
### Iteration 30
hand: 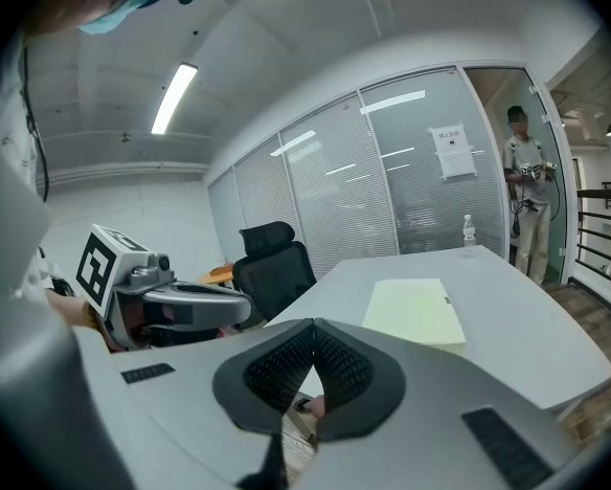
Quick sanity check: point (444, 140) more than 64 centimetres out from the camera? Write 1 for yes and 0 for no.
1
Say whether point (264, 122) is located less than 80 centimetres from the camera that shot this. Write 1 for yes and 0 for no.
0
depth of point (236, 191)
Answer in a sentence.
I'd say 247 centimetres.

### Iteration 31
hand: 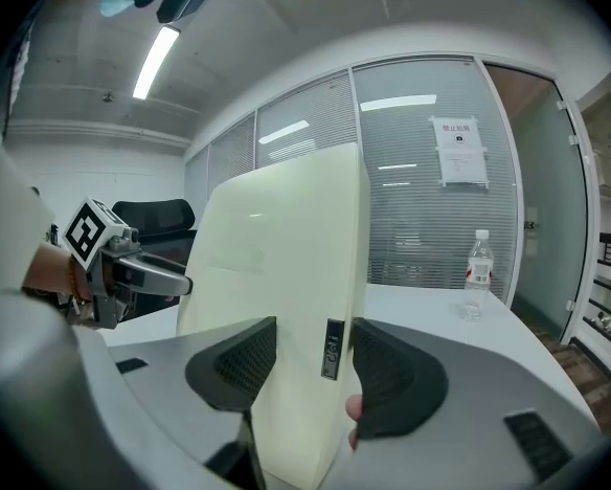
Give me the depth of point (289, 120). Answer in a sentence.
It's about 126 centimetres away.
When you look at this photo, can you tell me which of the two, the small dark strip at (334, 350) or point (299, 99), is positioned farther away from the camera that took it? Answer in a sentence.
Point (299, 99) is more distant.
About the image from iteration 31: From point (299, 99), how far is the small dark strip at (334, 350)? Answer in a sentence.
They're about 178 centimetres apart.

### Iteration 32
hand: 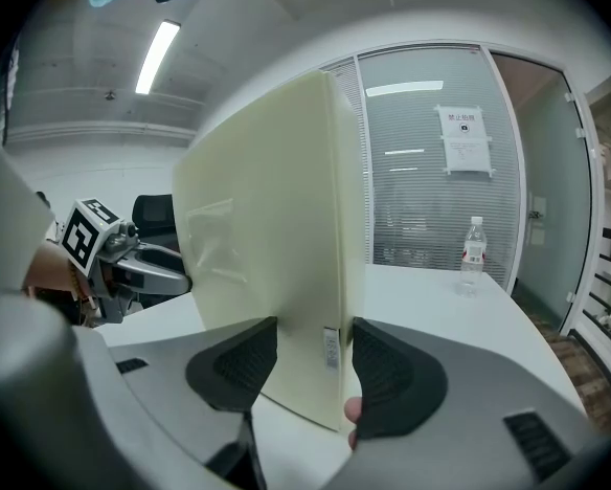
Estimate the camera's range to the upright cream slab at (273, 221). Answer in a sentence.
It's 8 centimetres away.
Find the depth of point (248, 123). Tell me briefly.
Estimated at 7 centimetres.
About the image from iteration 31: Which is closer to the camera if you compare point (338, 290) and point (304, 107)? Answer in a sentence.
The closer one is point (338, 290).
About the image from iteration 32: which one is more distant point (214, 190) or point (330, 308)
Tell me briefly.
point (214, 190)
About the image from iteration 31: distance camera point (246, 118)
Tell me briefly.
154 centimetres.
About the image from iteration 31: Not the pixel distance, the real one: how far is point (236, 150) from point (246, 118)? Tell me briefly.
Best guess: 40 centimetres.
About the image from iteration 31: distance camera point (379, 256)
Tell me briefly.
Depth: 101 centimetres.
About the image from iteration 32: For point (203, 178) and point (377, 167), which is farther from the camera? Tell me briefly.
Probably point (377, 167).
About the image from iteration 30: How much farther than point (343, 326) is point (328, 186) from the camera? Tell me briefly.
by 153 centimetres
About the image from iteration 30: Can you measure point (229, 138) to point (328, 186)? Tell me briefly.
Around 207 centimetres.
